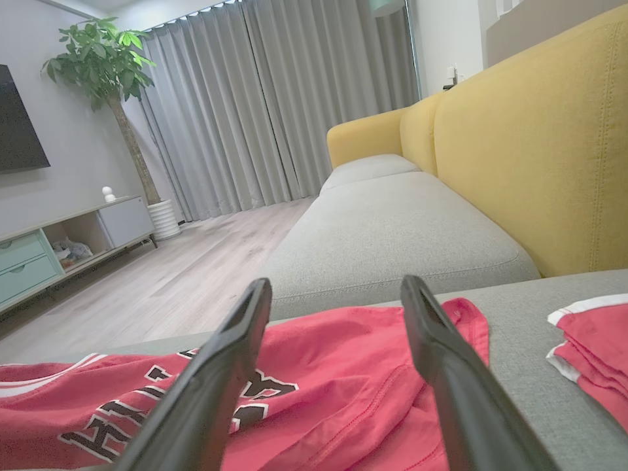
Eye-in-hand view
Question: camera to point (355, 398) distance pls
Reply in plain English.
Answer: Somewhere near 22.8 cm.

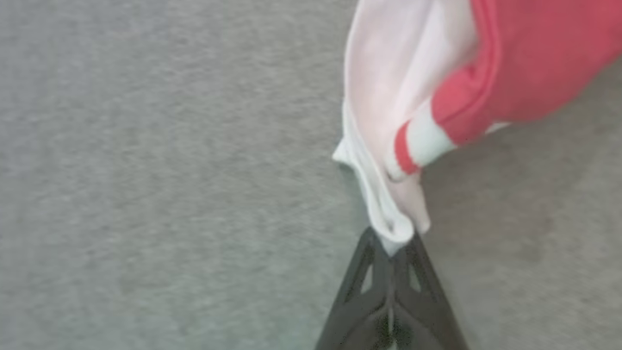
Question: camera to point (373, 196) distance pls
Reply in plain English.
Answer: Somewhere near 9.5 cm.

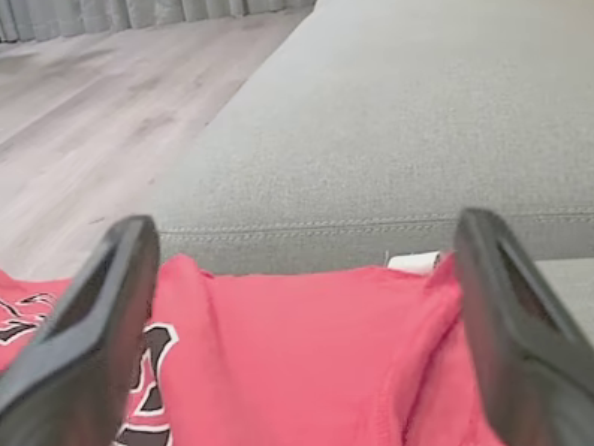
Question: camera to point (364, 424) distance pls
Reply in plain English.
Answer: Somewhere near 27.0 cm.

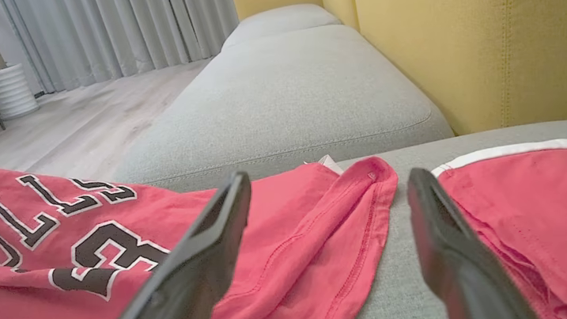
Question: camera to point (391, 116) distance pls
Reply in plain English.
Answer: Somewhere near 57.2 cm.

